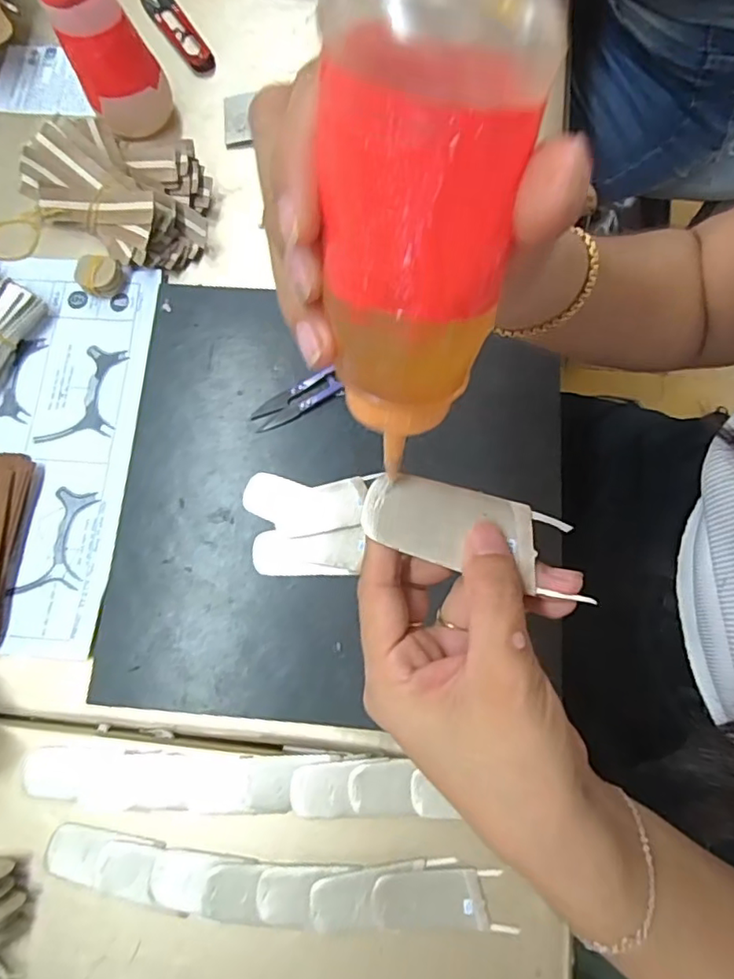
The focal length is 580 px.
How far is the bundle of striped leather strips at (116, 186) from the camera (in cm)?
46.4
